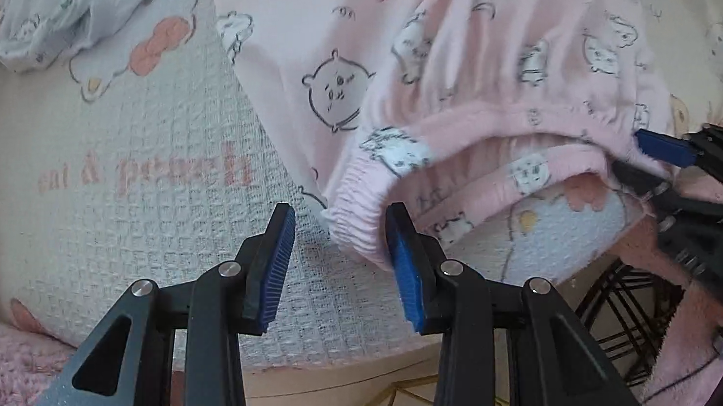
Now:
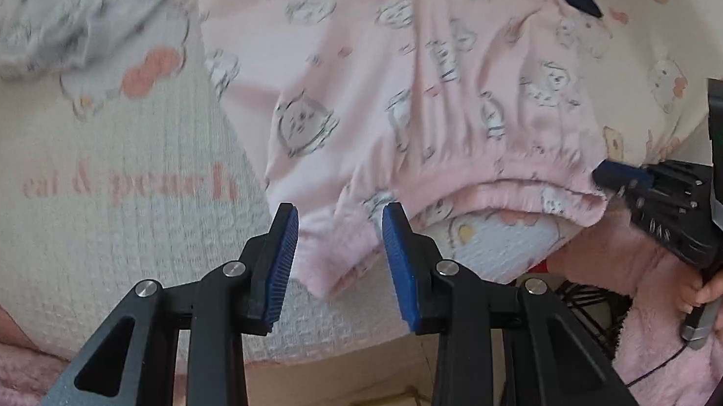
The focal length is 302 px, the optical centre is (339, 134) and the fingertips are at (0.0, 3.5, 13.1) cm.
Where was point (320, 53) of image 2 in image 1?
[350, 3]
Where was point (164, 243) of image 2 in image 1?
[171, 235]
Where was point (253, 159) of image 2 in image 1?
[274, 136]
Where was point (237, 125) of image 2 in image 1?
[253, 96]
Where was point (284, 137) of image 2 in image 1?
[316, 109]
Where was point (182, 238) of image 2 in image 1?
[190, 230]
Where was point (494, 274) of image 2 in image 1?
[557, 269]
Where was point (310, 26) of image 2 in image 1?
out of view
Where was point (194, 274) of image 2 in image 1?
[204, 271]
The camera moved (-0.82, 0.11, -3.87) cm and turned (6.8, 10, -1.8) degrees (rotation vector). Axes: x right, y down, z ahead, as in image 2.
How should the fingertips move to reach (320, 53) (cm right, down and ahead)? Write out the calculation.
In image 1: (350, 3)
Lens distortion: small
With the camera's turn undone = (350, 3) rotated by (-6.8, -10, 1.8) degrees = (301, 43)
Disparity in x = 301 - 320 = -19 px
Pixels from centre = 301 - 339 = -38 px
Depth = (focal length * move right - pixels from centre * move ahead) / disparity = (302 * (-0.82) - (-38) * (-3.87)) / (-19) = (-247.64 - 147.06) / (-19) = -394.7 / (-19) = 20.8 cm
Right of the camera = (x - centre x) * depth / focal length = (320 - 339) * 20.8 / 302 = -1.3 cm
Down from the camera = (y - centre y) * depth / focal length = (53 - 134) * 20.8 / 302 = -5.6 cm
From the fingertips = (right, down, depth) - fingertips = (-1.3, -5.6, 20.8) - (0.0, 3.5, 13.1) = (-1.3, -9.1, 7.7) cm
Would closing now pinch that exact spot? no
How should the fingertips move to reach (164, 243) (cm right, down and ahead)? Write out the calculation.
In image 1: (171, 235)
Lens distortion: noticeable, but triangulation still works here
With the camera's turn undone = (171, 235) rotated by (-6.8, -10, 1.8) degrees = (77, 286)
Disparity in x = 77 - 164 = -87 px
Pixels from centre = 77 - 339 = -262 px
Depth = (focal length * move right - pixels from centre * move ahead) / disparity = (302 * (-0.82) - (-262) * (-3.87)) / (-87) = (-247.64 - 1013.94) / (-87) = -1261.58 / (-87) = 14.5 cm
Right of the camera ≈ -10.2 cm
Down from the camera ≈ 6.3 cm
From the fingertips = (right, down, depth) - fingertips = (-10.2, 6.3, 14.5) - (0.0, 3.5, 13.1) = (-10.2, 2.8, 1.4) cm
Would closing now pinch that exact spot? no
